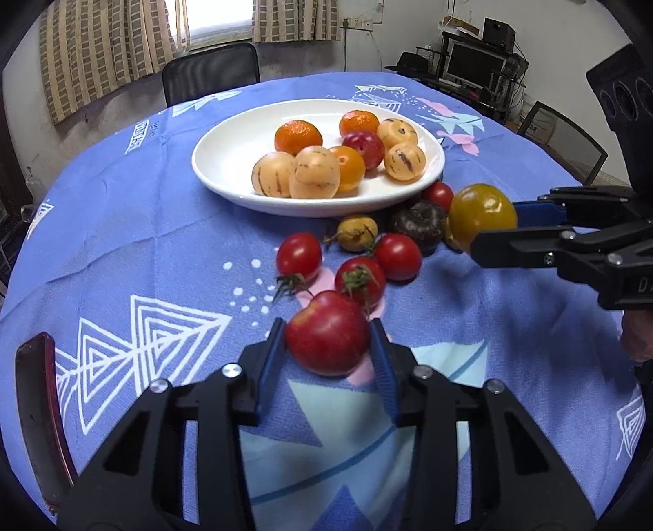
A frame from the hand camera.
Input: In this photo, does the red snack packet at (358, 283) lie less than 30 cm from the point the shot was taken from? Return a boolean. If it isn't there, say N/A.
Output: N/A
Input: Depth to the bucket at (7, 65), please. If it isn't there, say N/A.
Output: N/A
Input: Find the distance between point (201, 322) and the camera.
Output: 13.6 cm
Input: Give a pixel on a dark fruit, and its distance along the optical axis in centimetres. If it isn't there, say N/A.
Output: (418, 223), 16.6 cm
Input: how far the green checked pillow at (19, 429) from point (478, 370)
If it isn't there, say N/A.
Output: N/A
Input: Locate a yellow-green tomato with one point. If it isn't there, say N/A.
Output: (482, 216)
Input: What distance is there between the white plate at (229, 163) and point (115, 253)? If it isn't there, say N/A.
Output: 14.5 cm
